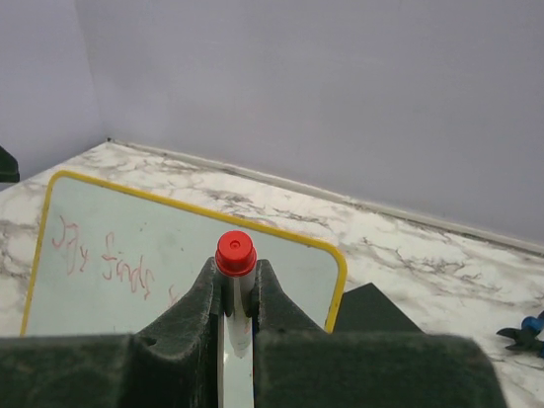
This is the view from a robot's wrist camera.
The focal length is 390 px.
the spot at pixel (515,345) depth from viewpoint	17.4in
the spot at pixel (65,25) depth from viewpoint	31.4in
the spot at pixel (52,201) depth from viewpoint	14.5in
